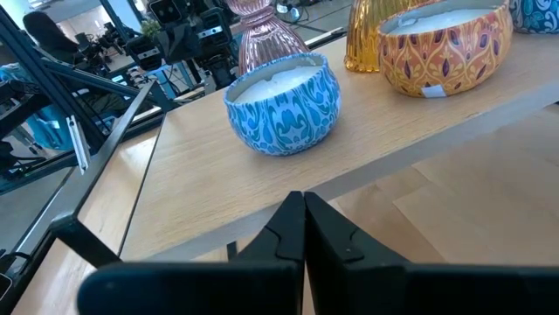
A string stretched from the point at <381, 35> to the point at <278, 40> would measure 0.07 metres.
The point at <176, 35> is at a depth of 0.51 metres.
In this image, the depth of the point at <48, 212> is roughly 0.53 metres.
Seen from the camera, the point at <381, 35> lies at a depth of 0.15 metres.
